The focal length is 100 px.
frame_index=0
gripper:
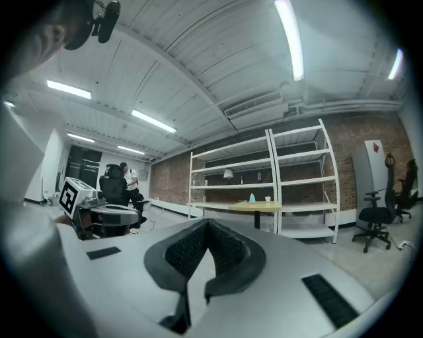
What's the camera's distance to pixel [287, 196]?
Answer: 1.74 meters
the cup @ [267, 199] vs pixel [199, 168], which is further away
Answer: pixel [199, 168]
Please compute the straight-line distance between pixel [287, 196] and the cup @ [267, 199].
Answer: 1.03 meters
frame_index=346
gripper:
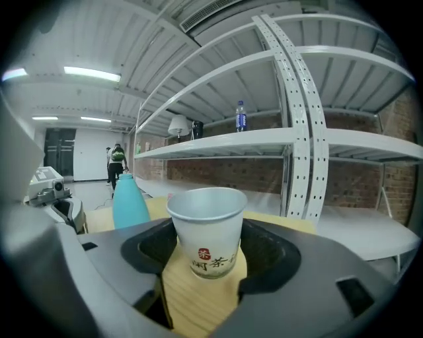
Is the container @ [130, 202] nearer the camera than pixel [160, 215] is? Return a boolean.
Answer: true
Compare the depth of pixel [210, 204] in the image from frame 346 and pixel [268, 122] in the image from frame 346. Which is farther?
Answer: pixel [268, 122] in the image from frame 346
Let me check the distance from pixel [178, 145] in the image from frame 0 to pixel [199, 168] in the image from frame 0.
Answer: 1.66 meters
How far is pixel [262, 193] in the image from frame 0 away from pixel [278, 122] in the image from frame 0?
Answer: 1.76 meters
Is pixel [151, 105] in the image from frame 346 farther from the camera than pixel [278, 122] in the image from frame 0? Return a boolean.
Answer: false
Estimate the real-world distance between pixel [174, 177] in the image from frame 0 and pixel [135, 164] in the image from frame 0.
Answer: 3.15 meters
